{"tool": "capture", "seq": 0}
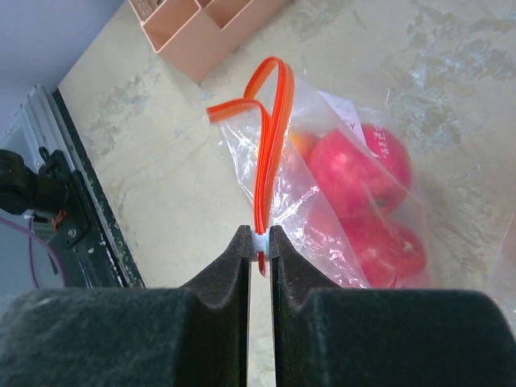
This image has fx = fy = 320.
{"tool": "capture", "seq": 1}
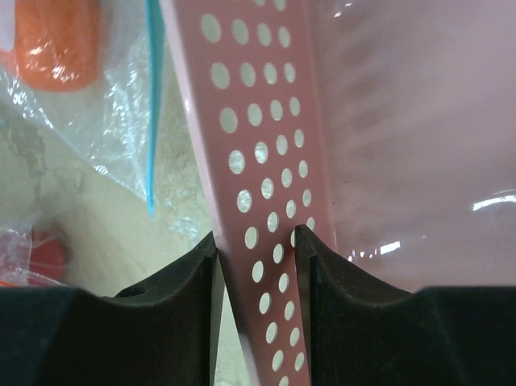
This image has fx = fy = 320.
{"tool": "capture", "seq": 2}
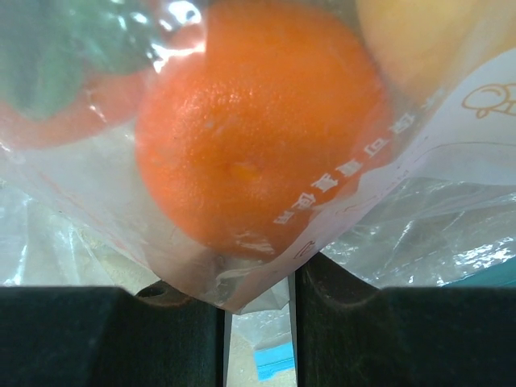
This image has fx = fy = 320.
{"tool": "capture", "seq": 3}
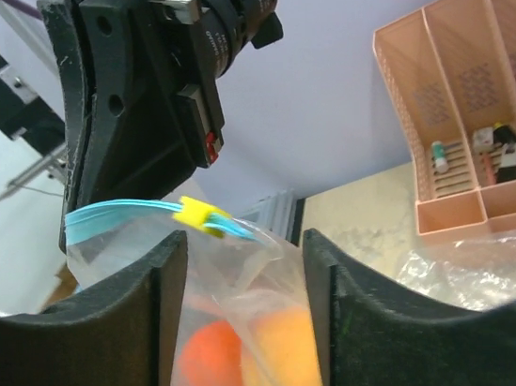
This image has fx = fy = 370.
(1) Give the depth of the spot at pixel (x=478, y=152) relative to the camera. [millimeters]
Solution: Looks like 669mm.
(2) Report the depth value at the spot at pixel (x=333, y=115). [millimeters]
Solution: Approximately 777mm.
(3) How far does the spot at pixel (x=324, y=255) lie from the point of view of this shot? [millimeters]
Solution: 110mm from the camera.
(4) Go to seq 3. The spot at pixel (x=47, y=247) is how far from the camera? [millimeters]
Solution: I'd estimate 2985mm.
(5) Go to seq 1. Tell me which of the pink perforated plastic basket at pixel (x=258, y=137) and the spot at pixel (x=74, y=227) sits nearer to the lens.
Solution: The closer one is the pink perforated plastic basket at pixel (x=258, y=137).
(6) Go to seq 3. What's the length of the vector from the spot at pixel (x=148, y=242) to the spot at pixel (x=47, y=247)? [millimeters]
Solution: About 3307mm.
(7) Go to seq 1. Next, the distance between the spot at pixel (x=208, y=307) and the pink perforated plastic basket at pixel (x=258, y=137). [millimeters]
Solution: ~65mm
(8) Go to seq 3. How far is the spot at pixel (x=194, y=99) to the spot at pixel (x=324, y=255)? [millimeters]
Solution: Around 111mm.
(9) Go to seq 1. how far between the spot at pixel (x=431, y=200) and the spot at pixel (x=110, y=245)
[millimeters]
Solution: Around 292mm, point to point.
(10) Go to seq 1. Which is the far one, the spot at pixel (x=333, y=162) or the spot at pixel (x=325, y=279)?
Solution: The spot at pixel (x=333, y=162) is farther.
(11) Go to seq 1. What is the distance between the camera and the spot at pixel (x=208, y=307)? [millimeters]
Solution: The camera is 96mm from the spot at pixel (x=208, y=307).
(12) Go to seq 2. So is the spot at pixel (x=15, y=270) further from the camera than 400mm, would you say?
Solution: No.
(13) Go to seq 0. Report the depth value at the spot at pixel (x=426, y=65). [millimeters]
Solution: The camera is 352mm from the spot at pixel (x=426, y=65).
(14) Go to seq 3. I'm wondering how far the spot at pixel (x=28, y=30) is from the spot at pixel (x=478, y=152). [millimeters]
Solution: Looks like 1044mm.
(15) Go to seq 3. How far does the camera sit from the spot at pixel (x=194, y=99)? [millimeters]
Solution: The depth is 183mm.
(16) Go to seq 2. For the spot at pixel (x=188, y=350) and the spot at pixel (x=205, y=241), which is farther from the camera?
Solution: The spot at pixel (x=205, y=241) is farther.
